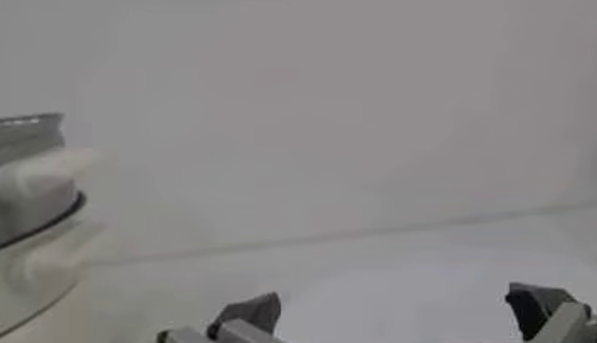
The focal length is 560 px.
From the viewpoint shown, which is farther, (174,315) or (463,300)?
(174,315)

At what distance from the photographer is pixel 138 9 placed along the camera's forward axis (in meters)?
0.685

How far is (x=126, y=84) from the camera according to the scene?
708 mm

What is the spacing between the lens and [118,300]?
0.651 meters

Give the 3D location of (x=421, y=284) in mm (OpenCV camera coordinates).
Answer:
(115, 106, 510)

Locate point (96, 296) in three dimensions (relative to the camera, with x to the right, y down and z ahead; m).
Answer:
(-0.226, 0.142, 0.667)

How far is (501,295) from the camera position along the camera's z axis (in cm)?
48.0

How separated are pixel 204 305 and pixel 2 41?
406mm

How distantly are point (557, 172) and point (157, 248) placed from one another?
0.533 metres

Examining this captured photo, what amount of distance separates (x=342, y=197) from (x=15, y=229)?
406 mm

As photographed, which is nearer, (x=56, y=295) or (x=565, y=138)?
(x=56, y=295)

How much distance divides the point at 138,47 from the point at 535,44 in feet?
1.574

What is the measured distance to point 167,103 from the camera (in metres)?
0.709

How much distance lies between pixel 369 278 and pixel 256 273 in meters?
0.177

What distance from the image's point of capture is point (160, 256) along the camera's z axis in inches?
30.15

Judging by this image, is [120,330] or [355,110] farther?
[355,110]

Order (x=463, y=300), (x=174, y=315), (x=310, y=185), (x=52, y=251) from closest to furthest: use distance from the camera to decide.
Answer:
1. (x=52, y=251)
2. (x=463, y=300)
3. (x=174, y=315)
4. (x=310, y=185)

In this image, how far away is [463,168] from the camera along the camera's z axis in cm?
69.6

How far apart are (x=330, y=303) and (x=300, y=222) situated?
9.19 inches

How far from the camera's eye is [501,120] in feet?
2.214

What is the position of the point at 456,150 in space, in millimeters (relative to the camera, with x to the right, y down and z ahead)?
(202, -27, 691)

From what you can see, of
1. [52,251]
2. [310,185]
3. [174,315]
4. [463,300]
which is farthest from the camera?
[310,185]

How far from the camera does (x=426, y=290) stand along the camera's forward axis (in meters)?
0.504
